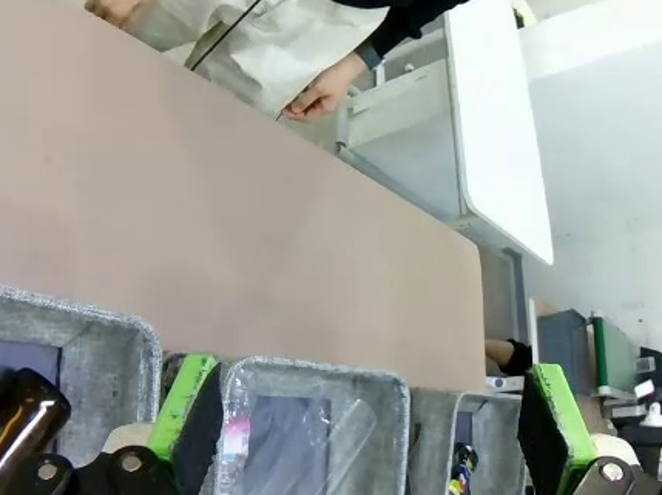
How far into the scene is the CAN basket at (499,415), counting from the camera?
The distance between the lens and the CAN basket at (499,415) is 94.4 centimeters.
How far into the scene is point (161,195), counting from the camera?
The distance between the lens and point (161,195) is 55.8 centimeters.
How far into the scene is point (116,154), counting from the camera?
The distance between the lens and point (116,154) is 52.2 centimeters.
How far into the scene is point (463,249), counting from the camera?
The distance between the lens and point (463,249) is 109.8 centimeters.
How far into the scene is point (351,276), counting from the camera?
The distance between the lens and point (351,276) is 78.2 centimeters.
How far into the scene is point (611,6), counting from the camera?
The distance between the lens and point (611,6) is 184.1 centimeters.
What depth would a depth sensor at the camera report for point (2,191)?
The depth of point (2,191) is 42.2 centimeters.
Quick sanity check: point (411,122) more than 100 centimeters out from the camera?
yes
